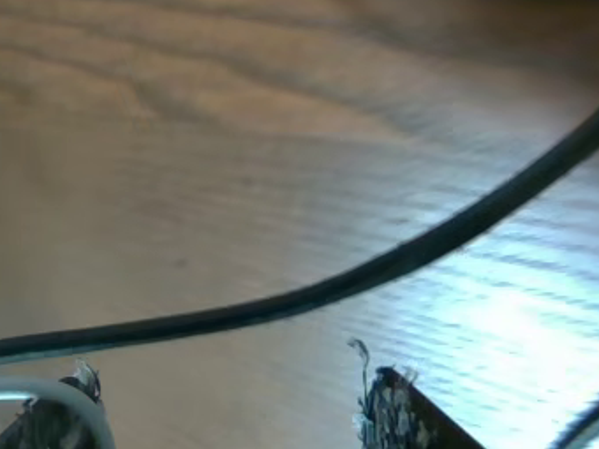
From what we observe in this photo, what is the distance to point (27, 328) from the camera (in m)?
0.297

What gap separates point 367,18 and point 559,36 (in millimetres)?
42

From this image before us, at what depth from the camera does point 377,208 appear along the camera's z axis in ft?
0.517

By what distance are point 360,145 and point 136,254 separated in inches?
4.33

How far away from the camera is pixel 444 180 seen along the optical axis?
0.145 metres

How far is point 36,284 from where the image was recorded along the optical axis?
275 mm

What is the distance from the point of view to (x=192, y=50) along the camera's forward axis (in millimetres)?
173

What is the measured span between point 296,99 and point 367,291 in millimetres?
58

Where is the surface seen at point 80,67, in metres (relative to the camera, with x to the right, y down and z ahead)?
(-0.082, -0.059, 0.204)

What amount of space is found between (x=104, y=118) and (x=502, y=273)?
14.5cm

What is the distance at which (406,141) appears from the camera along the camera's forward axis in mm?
147

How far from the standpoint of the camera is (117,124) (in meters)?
0.203

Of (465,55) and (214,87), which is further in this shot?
(214,87)

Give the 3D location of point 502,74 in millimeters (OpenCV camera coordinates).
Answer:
(43, -33, 130)

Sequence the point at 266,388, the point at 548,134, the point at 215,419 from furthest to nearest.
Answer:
the point at 215,419 > the point at 266,388 > the point at 548,134

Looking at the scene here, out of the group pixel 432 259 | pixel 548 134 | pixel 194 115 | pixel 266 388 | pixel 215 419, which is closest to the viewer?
pixel 548 134

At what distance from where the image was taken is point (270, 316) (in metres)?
0.193

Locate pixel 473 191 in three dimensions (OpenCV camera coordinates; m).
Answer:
(0.041, -0.008, 0.142)

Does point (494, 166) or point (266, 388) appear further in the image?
point (266, 388)

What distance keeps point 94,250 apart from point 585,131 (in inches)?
7.35

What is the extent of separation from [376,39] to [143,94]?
87 millimetres

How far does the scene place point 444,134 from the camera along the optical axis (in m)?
0.141

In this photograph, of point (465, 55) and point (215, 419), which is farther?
point (215, 419)
